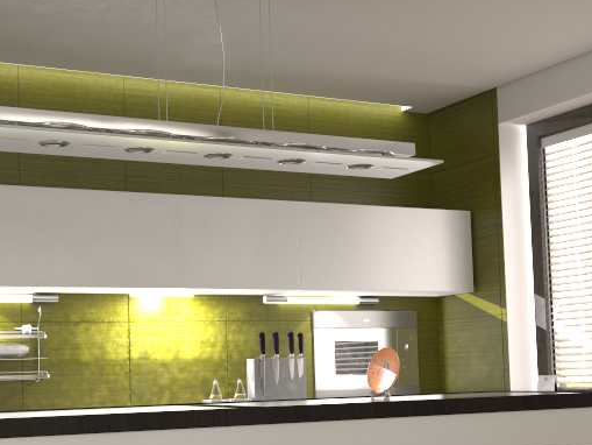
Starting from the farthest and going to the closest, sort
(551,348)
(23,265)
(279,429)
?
1. (551,348)
2. (23,265)
3. (279,429)

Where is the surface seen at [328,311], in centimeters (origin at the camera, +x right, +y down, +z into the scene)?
(17, 47, 542)

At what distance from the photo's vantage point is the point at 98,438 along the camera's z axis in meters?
2.86

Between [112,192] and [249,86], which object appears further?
[249,86]

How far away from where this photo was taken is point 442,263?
5.44 meters

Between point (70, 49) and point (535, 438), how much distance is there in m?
2.53

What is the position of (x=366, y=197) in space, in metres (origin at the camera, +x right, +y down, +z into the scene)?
(0.38, -0.13, 5.67)

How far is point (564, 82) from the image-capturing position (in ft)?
16.6

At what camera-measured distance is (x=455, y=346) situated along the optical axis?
18.5 feet

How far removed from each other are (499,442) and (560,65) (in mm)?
2205

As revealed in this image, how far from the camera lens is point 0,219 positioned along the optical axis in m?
4.30

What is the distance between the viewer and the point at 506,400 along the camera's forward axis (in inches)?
142

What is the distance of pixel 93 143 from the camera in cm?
330

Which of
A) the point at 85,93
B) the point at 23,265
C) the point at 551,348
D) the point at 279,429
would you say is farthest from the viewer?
the point at 551,348

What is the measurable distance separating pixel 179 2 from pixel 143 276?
1.24 metres

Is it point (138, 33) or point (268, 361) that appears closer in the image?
point (138, 33)

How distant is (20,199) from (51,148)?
1090 millimetres

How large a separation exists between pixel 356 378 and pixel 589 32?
2.06 m

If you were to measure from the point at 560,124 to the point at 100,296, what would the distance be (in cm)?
243

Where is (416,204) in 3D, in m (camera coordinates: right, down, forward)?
(0.67, -0.10, 5.83)

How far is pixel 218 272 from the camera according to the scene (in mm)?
4778

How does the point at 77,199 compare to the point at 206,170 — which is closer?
the point at 77,199

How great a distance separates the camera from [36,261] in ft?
14.3
